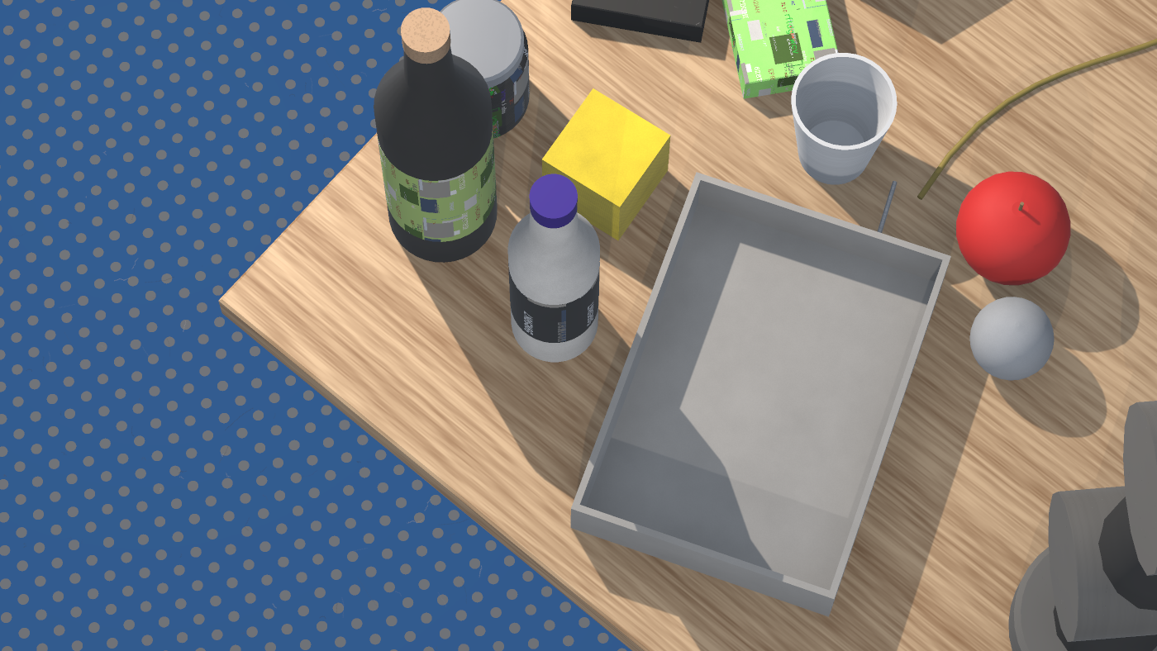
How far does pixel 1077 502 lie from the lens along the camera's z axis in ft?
6.470

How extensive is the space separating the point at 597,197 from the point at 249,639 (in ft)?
3.107

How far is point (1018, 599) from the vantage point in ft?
7.012

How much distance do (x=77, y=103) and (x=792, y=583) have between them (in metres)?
1.301

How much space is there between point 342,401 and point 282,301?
0.084m

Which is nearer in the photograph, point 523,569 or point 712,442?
point 712,442

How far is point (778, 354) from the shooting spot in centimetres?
222.6

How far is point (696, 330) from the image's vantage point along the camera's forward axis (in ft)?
7.321

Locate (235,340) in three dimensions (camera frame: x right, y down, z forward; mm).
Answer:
(-329, 15, 3112)

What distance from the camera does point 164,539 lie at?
304.5 cm

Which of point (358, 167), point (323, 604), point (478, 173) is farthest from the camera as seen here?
point (323, 604)

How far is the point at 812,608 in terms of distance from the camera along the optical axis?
216.1cm

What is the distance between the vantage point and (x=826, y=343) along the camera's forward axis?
2229mm

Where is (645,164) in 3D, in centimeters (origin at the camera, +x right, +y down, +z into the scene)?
(4.5, -10.9, 220.7)

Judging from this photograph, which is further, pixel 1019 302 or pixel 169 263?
pixel 169 263

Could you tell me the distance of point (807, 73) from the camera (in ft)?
7.242

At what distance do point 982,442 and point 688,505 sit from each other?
0.206 metres

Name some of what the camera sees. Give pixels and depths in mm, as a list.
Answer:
- cube (609, 161): 2208 mm
